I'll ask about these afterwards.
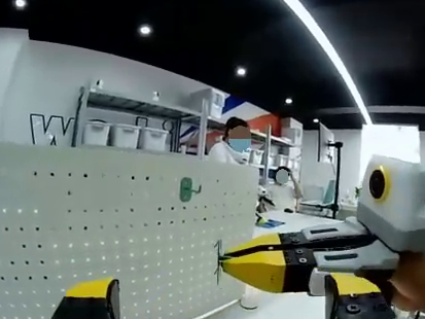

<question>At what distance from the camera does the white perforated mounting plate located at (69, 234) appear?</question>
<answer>25.2 cm</answer>
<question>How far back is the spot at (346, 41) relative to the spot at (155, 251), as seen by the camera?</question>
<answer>185.2 cm</answer>
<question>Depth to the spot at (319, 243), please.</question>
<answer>15.0 cm</answer>
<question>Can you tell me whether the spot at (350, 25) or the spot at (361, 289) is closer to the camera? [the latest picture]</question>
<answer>the spot at (361, 289)</answer>
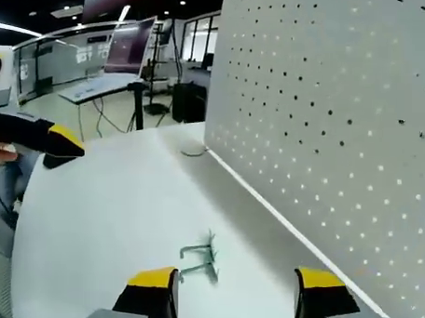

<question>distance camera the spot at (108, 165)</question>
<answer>36.8 cm</answer>
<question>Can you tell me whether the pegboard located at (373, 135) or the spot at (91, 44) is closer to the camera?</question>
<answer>the pegboard located at (373, 135)</answer>
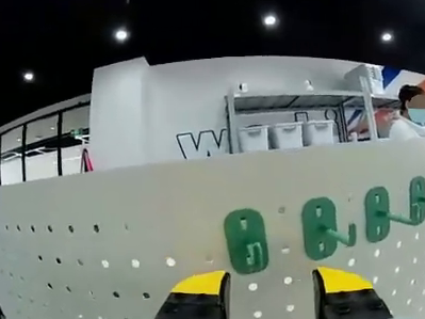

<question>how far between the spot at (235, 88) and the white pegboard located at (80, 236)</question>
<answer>204.8 cm</answer>
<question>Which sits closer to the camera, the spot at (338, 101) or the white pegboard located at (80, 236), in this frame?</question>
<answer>the white pegboard located at (80, 236)</answer>
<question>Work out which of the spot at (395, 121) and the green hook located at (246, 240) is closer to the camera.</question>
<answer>the green hook located at (246, 240)</answer>
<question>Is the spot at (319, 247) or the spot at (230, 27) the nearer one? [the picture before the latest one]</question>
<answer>the spot at (319, 247)</answer>
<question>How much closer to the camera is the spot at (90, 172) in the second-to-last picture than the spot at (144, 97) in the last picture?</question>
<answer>215.0 cm</answer>
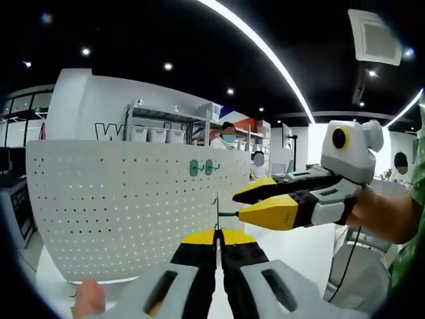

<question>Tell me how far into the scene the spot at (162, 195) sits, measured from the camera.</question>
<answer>31.2 cm</answer>
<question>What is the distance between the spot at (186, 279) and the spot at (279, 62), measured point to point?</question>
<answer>237.3 cm</answer>
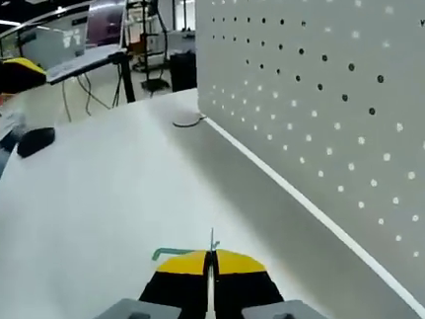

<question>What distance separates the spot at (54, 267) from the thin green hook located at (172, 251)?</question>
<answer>12.8 cm</answer>
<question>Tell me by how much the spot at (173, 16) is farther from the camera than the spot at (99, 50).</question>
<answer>443.6 cm</answer>
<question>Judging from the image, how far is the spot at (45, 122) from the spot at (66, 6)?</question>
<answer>458.3 cm</answer>
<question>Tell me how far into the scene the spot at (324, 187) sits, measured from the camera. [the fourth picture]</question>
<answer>11.0 cm</answer>
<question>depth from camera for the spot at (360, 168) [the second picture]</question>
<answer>16.1 cm</answer>
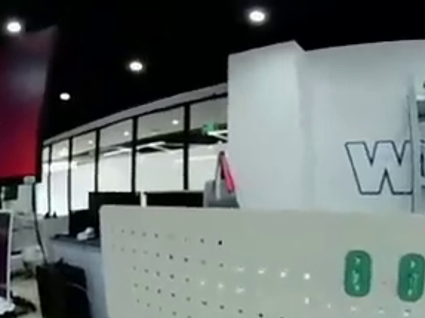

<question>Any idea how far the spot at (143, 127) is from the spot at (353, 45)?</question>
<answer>331.2 cm</answer>
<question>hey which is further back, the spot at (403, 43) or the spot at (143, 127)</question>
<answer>the spot at (143, 127)</answer>
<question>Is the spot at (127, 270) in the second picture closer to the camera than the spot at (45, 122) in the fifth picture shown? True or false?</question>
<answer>true</answer>
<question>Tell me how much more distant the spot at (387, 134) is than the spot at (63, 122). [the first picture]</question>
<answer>213.7 cm</answer>
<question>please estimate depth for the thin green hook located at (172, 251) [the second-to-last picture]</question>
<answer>17.6 cm</answer>
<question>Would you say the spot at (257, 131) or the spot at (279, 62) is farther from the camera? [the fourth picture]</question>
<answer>the spot at (257, 131)</answer>
